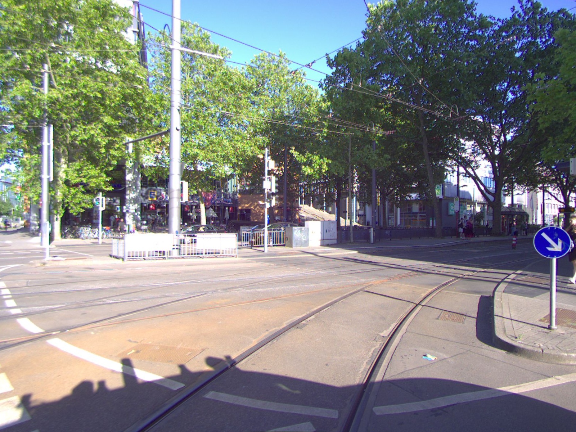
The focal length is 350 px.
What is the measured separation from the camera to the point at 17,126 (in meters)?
24.6

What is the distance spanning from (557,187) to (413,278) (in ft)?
182

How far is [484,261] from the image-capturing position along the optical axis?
42.2 ft

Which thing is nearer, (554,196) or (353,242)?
(353,242)

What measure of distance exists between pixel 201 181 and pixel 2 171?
15105mm

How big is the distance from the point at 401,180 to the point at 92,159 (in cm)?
3908

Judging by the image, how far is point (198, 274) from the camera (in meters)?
9.35

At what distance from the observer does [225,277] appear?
9.01 metres

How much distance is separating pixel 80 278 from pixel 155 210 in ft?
175

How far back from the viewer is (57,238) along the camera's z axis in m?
24.9

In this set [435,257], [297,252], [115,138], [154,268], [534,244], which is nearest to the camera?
[534,244]

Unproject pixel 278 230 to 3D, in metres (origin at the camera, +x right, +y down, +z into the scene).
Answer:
(-0.57, 0.79, 19.89)

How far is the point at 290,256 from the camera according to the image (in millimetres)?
14068

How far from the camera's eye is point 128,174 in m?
42.0

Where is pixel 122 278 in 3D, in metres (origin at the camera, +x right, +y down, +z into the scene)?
(-4.07, 1.48, 8.69)

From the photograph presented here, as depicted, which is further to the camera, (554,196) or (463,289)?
(554,196)

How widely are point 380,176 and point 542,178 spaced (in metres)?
22.2

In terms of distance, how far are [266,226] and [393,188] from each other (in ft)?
128

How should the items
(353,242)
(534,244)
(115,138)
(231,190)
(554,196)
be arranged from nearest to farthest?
(534,244) < (353,242) < (115,138) < (554,196) < (231,190)

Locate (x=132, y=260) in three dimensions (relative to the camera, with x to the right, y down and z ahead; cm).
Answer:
(-540, 148, 1229)

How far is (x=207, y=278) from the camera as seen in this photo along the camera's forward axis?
877 centimetres

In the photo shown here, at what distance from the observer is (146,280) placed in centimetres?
867

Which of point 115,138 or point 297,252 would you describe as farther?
point 115,138
